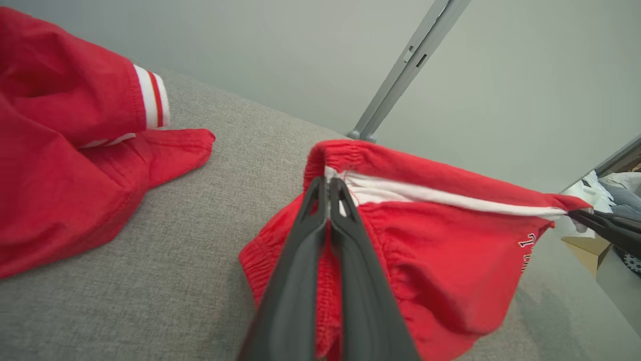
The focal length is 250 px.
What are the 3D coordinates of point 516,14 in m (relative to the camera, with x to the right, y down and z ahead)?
(0.427, -0.345, 0.501)

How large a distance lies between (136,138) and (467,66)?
672 mm

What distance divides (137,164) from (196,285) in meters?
0.085

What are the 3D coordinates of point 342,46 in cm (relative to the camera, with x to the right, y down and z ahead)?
(4.9, -27.1, 51.8)

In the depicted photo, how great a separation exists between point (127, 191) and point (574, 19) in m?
0.861

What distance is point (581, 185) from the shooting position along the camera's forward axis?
38.10 inches

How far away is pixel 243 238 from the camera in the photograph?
0.560ft

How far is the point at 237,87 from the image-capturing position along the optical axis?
53.2 centimetres

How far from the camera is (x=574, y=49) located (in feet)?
1.829

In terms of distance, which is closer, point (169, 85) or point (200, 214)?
point (200, 214)

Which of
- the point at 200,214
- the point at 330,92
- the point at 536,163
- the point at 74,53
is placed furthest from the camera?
the point at 536,163

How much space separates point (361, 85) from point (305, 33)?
18.3cm

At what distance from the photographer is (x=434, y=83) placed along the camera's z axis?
0.601 metres

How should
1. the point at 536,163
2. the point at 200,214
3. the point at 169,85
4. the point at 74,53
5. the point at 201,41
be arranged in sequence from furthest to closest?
the point at 536,163, the point at 201,41, the point at 169,85, the point at 200,214, the point at 74,53

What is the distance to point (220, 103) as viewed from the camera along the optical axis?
0.906 feet

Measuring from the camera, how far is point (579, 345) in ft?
0.861

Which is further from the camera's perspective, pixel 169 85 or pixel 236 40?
pixel 236 40

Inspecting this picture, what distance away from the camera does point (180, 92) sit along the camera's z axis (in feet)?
0.831

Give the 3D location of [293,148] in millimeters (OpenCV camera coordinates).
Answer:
(-29, -29, 276)

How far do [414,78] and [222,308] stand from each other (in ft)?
2.032

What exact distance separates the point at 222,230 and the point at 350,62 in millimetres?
497

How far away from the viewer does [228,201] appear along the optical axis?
18.6 centimetres
